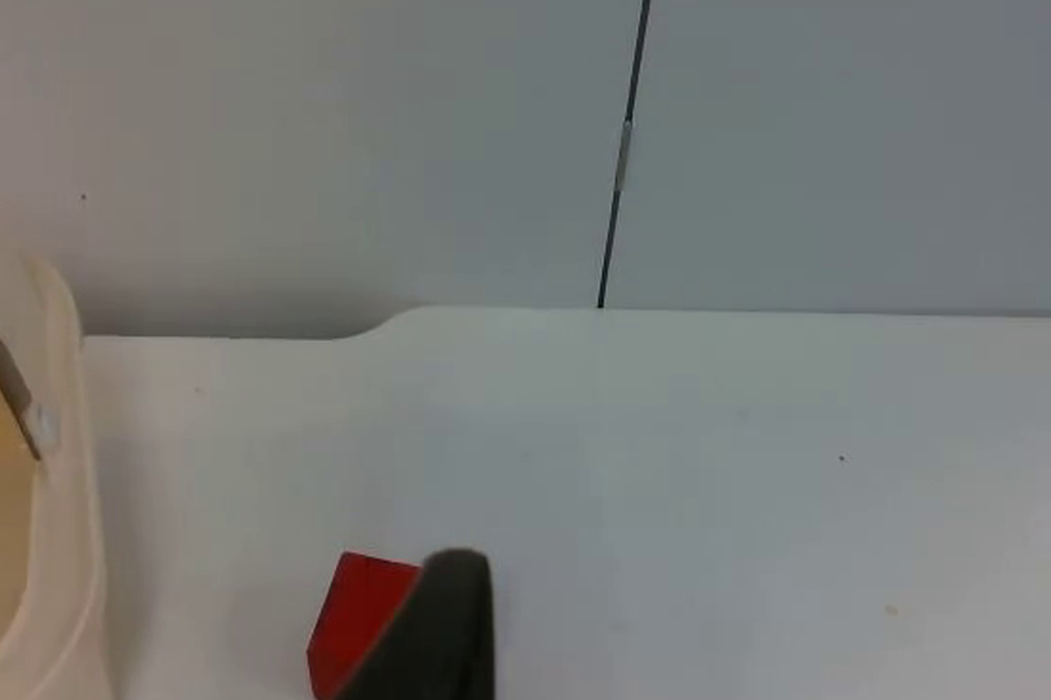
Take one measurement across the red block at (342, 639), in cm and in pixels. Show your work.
True span ~ 6.6 cm
Endpoints: (315, 694), (382, 561)
Span in the image = sqrt((382 - 315)**2 + (694 - 561)**2) = 149 px
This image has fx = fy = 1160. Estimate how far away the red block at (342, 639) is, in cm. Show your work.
Depth = focal length * true span / span in the image = 1160 * 6.6 / 149 = 51.4 cm
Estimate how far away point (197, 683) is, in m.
0.537
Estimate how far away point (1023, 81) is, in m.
0.621
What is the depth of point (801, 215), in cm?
68.2
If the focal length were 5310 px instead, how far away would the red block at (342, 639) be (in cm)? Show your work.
Depth = focal length * true span / span in the image = 5310 * 6.6 / 149 = 235.2 cm
